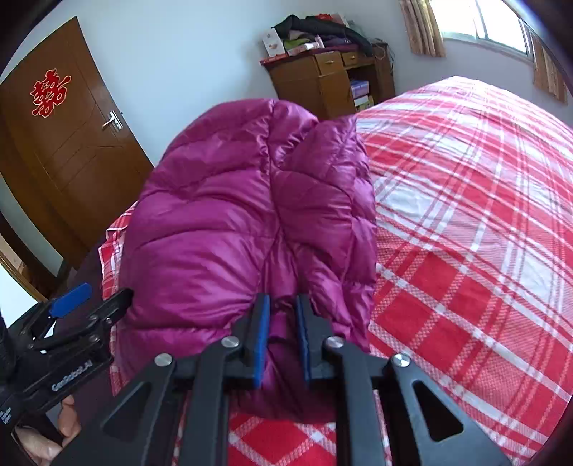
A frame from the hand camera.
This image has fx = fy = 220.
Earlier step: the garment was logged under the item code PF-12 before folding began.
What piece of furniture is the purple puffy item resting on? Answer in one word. Bed
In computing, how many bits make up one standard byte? One standard byte is made up of eight bits.
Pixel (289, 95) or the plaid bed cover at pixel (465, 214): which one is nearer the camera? plaid bed cover at pixel (465, 214)
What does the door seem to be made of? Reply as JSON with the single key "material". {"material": "wood"}
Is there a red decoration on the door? Yes, there is.
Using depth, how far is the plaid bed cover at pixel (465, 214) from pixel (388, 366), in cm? 20.5
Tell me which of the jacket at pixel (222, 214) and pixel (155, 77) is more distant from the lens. pixel (155, 77)
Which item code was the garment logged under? The garment was logged under item code PF-12.
